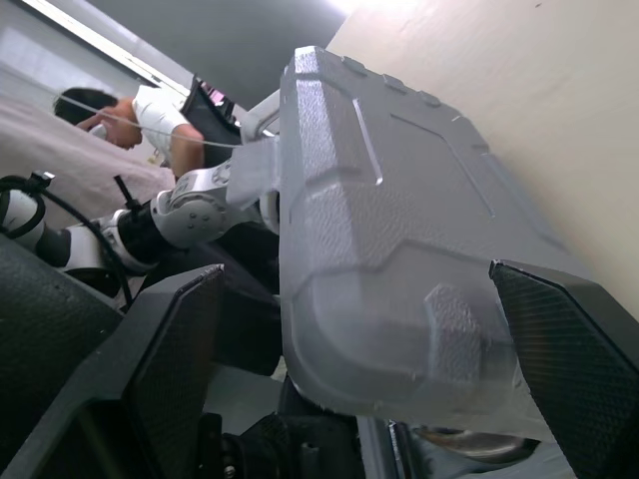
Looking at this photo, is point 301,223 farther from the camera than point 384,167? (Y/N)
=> N
